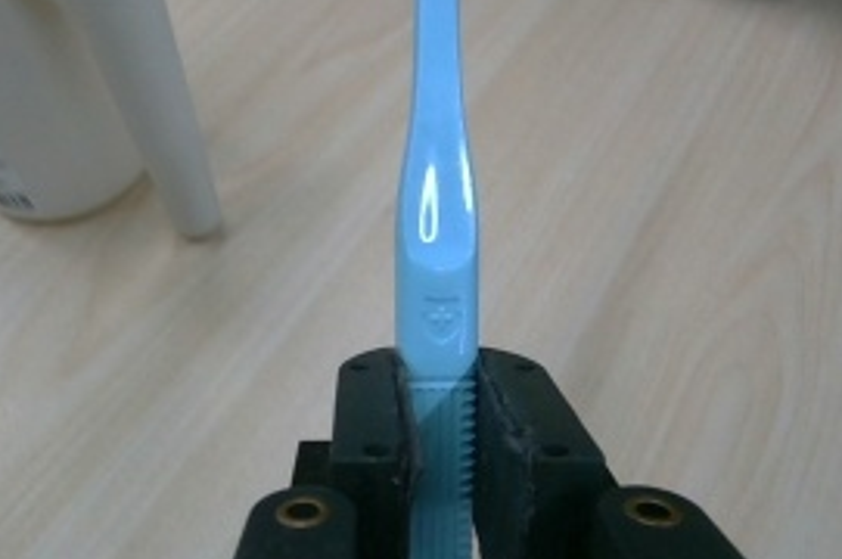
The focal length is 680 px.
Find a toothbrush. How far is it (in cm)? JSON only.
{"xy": [436, 296], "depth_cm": 9.6}
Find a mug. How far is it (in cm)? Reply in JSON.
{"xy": [4, 91], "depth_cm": 19.0}
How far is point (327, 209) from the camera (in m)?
0.242
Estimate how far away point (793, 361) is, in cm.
20.8
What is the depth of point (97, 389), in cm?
20.9
